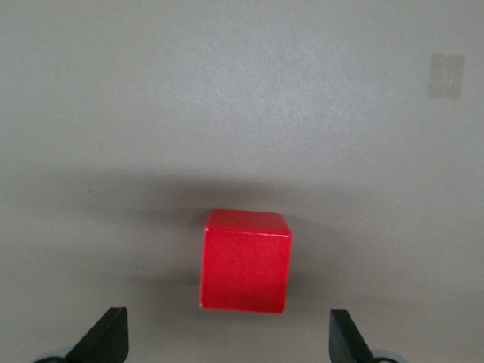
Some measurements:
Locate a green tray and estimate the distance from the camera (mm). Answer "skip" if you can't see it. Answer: skip
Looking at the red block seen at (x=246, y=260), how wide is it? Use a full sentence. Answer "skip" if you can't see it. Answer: The red block seen at (x=246, y=260) measures 47 millimetres across.
